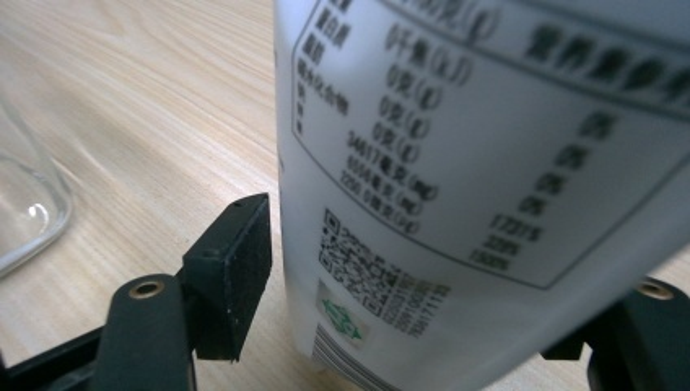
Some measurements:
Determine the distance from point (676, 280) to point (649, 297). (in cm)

13.3 cm

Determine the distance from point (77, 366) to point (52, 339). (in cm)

6.7 cm

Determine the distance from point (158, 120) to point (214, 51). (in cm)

7.6 cm

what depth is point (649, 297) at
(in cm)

6.2 cm

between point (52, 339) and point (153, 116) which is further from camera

point (153, 116)

